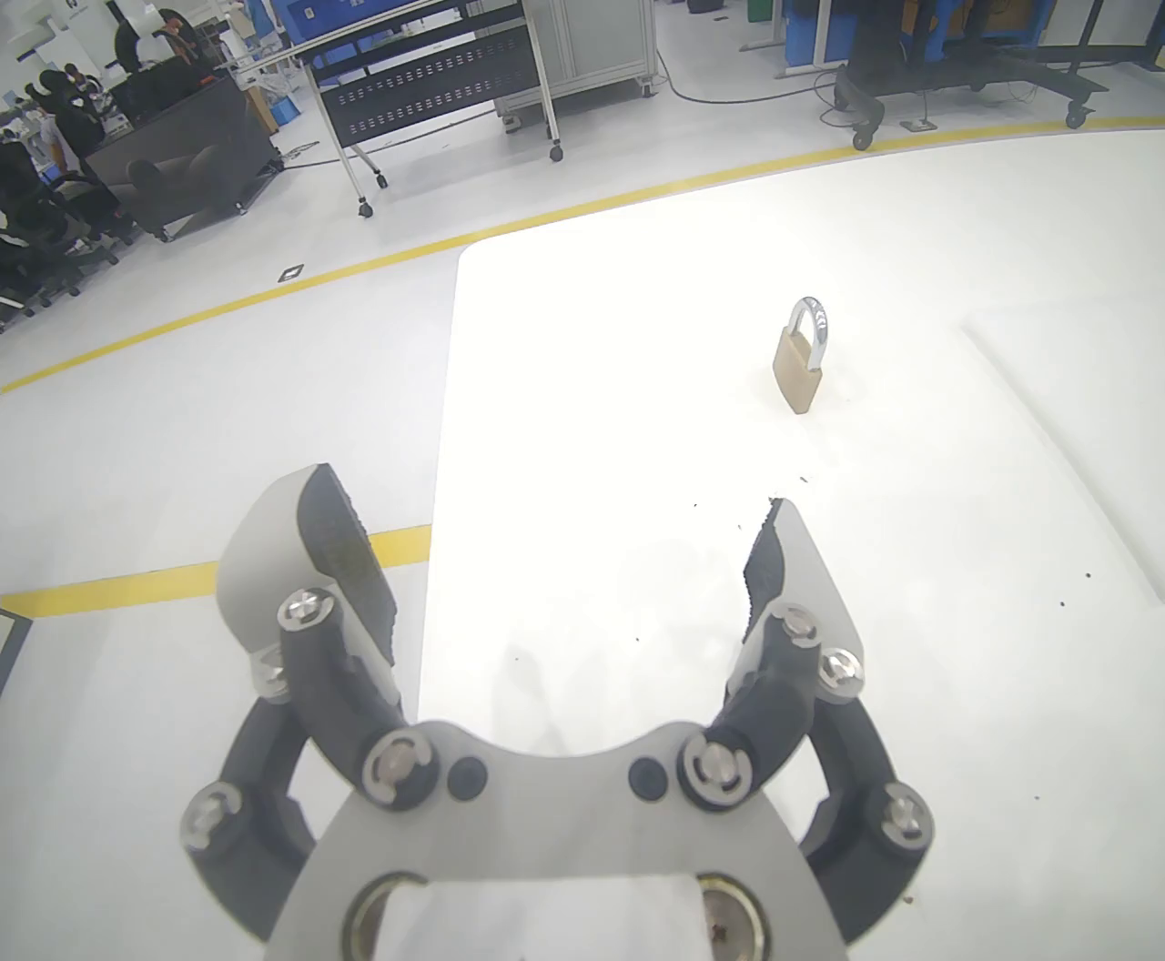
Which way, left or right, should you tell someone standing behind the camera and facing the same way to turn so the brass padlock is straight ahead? right
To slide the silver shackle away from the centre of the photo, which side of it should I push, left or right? left
